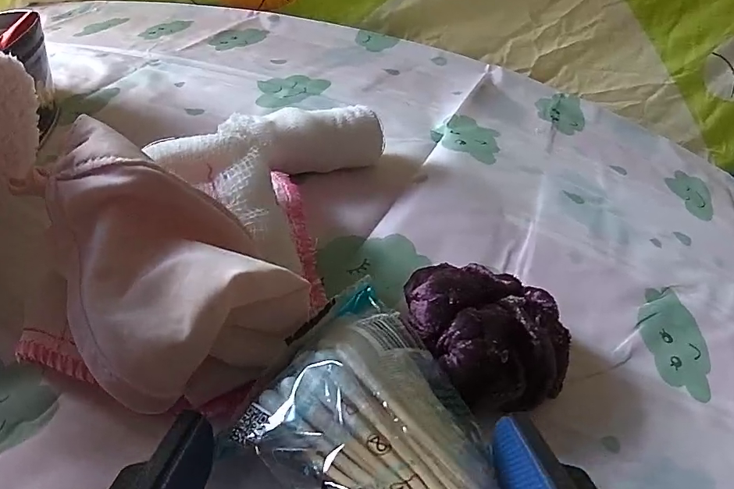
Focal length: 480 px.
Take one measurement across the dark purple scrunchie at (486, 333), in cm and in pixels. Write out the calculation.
Real size ≈ 5.7 cm
Edge pixels: (443, 263), (547, 400)
Size in the image = √((547 − 443)² + (400 − 263)²) = 172 px
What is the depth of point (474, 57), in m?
0.39
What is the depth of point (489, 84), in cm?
34.5
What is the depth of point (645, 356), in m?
0.17
